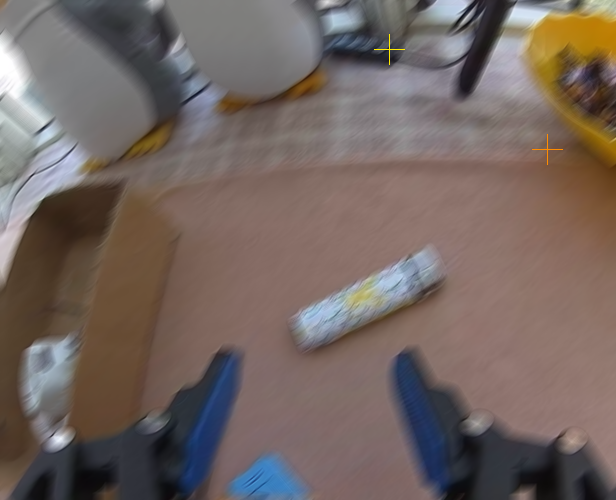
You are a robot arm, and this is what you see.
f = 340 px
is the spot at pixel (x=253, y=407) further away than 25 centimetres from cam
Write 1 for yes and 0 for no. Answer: 0
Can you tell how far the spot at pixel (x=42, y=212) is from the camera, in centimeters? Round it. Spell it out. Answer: twenty-six centimetres
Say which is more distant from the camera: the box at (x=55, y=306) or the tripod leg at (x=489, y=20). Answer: the box
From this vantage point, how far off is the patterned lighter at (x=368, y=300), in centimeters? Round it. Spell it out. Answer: seventeen centimetres
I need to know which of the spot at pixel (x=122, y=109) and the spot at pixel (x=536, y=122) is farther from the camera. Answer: the spot at pixel (x=122, y=109)
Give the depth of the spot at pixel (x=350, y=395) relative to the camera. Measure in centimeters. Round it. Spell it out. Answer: sixteen centimetres
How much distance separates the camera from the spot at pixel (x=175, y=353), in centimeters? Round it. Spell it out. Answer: twenty centimetres
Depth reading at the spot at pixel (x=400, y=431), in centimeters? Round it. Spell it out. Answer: fourteen centimetres
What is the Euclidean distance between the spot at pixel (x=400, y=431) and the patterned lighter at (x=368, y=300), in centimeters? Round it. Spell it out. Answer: seven centimetres
